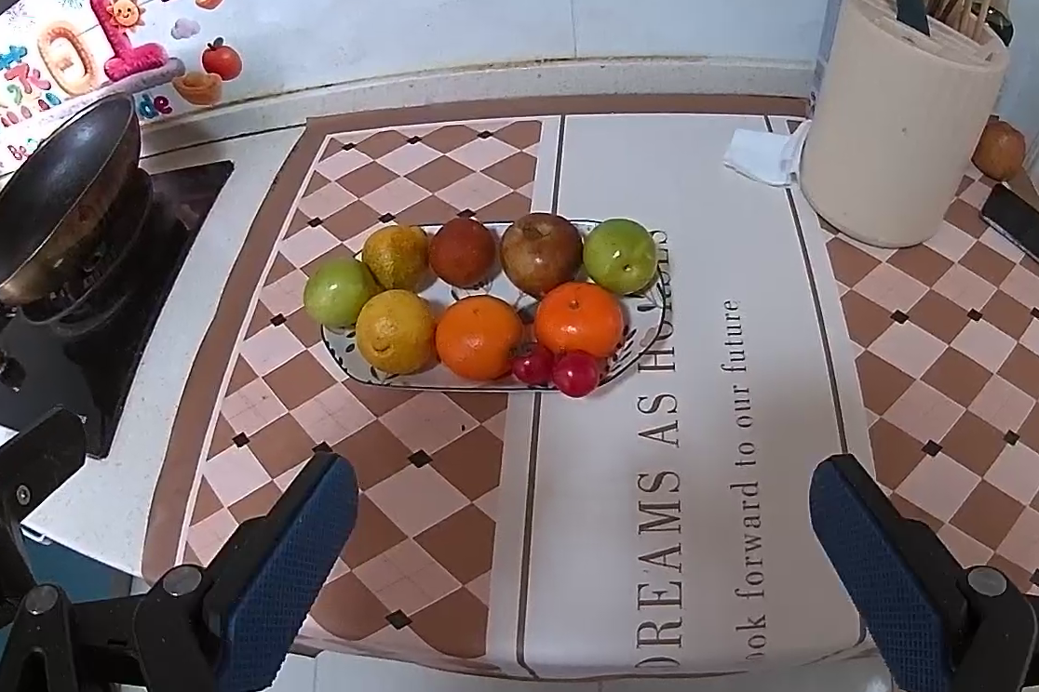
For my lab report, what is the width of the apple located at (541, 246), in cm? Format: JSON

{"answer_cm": 6.2}

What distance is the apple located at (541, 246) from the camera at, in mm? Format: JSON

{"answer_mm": 419}

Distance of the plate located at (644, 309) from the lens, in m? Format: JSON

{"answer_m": 0.435}

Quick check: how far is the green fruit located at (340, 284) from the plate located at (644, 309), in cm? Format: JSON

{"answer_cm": 23.1}

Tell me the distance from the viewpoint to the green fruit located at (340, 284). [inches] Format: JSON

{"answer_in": 15.9}

